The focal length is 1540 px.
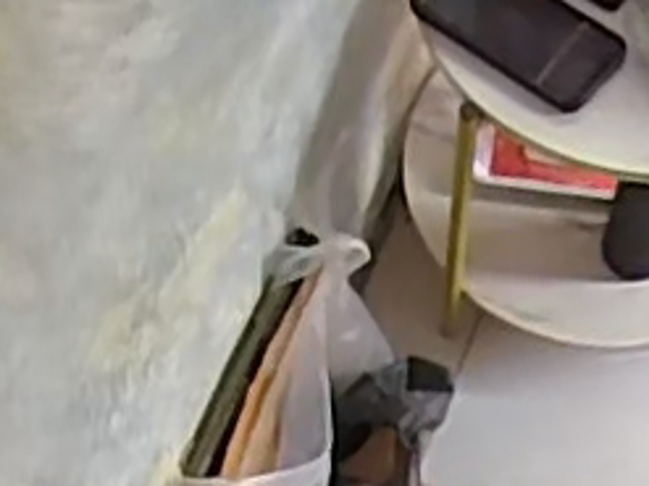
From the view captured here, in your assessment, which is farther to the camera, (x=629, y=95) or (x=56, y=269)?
(x=629, y=95)

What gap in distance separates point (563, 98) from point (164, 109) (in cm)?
40.0

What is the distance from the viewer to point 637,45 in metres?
1.226

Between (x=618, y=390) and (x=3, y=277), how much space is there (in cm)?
86.6

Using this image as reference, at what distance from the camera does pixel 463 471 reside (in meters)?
1.493

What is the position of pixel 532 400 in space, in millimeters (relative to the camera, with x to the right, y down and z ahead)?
(203, 154, 1501)

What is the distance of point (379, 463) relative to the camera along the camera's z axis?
1.486 m

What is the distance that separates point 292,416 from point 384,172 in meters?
0.367

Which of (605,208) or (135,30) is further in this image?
(605,208)

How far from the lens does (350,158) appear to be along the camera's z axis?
1.442m

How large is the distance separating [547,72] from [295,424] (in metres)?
0.357

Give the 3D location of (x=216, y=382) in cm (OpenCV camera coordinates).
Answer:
(-8.6, 11.1, 123.3)

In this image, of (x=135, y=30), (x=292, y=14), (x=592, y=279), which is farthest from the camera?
(x=592, y=279)

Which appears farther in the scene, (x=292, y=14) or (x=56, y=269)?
(x=292, y=14)

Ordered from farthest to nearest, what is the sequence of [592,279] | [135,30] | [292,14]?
[592,279], [292,14], [135,30]

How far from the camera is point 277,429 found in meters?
1.277

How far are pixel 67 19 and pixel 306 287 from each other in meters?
0.553

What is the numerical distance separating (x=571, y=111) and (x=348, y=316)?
30.3cm

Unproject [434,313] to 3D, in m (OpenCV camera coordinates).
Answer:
(0.114, 0.073, 1.579)

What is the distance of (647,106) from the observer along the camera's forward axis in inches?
46.94

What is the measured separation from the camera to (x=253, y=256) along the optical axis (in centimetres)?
122.6

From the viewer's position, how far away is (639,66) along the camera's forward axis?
122.2cm

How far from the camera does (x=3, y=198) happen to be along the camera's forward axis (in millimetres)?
742
